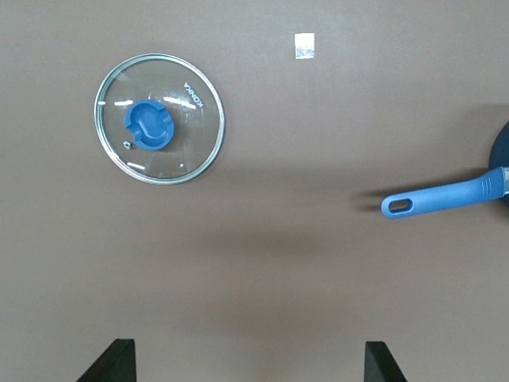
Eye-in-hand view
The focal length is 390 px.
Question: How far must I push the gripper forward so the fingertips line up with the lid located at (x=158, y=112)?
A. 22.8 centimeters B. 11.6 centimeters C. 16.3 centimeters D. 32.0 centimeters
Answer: D. 32.0 centimeters

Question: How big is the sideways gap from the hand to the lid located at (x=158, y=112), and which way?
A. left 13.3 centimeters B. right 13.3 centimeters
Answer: A. left 13.3 centimeters

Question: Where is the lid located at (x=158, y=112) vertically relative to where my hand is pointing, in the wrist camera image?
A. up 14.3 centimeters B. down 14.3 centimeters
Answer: A. up 14.3 centimeters

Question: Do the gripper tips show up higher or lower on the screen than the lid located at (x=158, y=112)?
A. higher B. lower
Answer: B. lower

